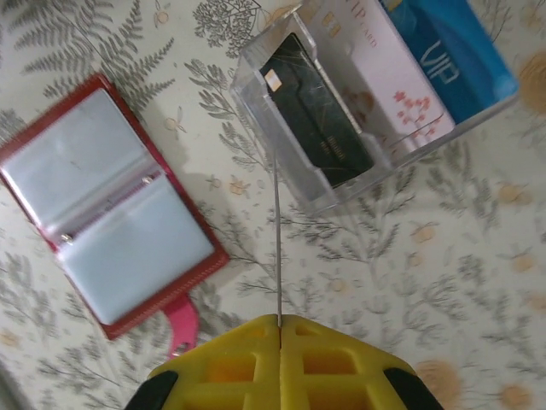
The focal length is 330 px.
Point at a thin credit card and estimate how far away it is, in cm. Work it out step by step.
Position in the image: (310, 108)
Edge pixels: (275, 52), (353, 177)
Span in the image = √((353 − 275)² + (177 − 52)²) = 147 px
Physical span ≈ 8.4 cm
Distance from the camera = focal length × physical span ÷ span in the image = 330 × 8.4 ÷ 147 = 18.9 cm
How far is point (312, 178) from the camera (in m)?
0.202
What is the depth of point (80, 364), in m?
0.241
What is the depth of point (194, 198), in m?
0.232
